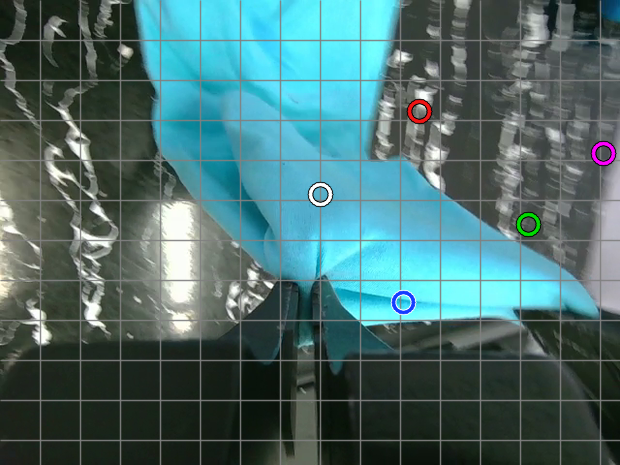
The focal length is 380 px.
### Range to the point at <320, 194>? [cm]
16.0

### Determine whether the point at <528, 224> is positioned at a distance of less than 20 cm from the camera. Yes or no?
no

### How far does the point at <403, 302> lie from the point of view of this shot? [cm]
16.6

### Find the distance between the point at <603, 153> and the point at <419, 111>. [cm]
38.7

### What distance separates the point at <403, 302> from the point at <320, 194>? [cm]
6.0

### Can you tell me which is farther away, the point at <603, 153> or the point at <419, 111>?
point at <603, 153>

